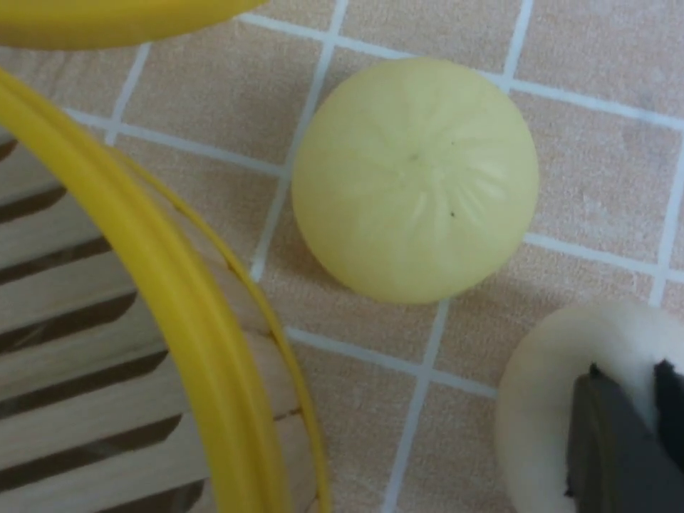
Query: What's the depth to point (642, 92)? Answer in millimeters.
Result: about 166 millimeters
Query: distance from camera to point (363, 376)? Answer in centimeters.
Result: about 15.8 centimeters
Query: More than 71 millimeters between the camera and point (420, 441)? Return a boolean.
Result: true
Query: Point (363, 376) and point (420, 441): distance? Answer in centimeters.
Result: about 2.1 centimeters
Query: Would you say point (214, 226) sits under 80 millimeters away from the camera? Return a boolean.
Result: false
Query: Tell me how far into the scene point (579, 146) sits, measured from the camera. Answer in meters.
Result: about 0.164 meters
